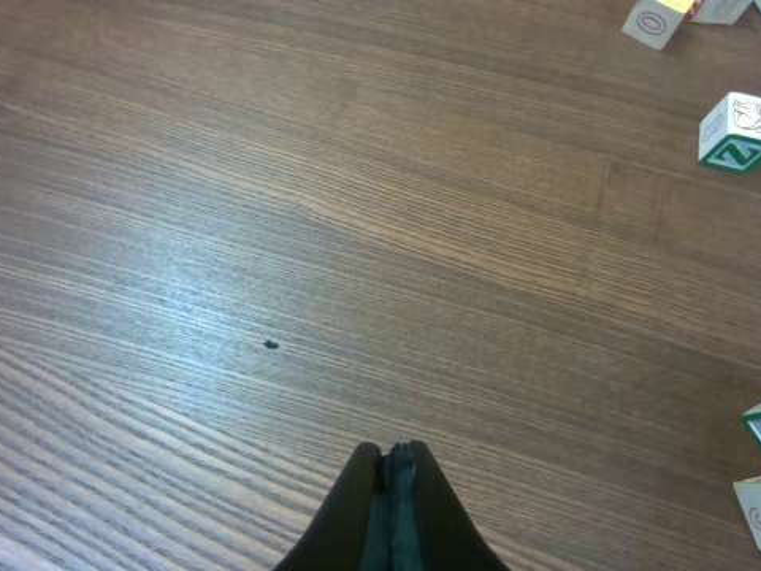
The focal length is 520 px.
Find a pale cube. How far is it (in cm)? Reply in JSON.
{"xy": [741, 126], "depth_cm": 28.5}
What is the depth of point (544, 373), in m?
0.262
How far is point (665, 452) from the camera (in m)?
0.250
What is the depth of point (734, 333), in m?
0.273
